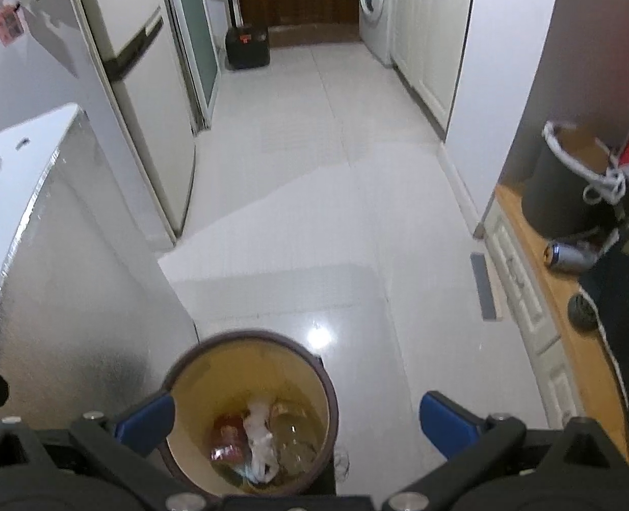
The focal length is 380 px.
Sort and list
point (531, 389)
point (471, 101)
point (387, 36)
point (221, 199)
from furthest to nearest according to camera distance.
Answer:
point (387, 36) > point (221, 199) > point (471, 101) > point (531, 389)

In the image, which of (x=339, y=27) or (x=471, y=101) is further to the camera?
(x=339, y=27)

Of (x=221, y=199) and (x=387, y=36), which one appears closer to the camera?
(x=221, y=199)

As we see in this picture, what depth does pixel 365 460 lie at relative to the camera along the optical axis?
0.85m

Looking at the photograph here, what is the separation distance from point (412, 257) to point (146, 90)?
3.269ft

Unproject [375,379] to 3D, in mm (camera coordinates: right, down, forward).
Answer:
(170, 334, 987)

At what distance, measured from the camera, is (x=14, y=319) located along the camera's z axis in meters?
0.31

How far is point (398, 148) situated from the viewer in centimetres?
158.2

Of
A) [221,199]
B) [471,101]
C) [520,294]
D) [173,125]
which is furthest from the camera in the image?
[221,199]

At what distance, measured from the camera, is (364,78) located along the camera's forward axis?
2008mm

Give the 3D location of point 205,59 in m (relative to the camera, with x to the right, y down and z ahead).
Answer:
(-0.550, -1.039, 1.743)

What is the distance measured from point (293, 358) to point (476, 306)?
2.609 feet

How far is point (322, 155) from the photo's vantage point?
156.3 cm

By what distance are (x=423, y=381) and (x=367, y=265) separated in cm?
41.4

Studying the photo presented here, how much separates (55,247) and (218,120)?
5.006ft

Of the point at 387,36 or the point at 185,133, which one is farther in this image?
the point at 387,36

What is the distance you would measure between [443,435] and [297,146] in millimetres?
1594

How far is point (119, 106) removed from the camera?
2.846 ft

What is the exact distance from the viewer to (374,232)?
1297 millimetres

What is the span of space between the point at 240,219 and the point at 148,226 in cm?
33.1

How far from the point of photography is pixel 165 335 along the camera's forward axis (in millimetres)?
766

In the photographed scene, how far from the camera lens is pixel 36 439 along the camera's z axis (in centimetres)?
5.9

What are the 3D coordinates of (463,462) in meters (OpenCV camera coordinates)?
(0.031, 0.041, 0.064)
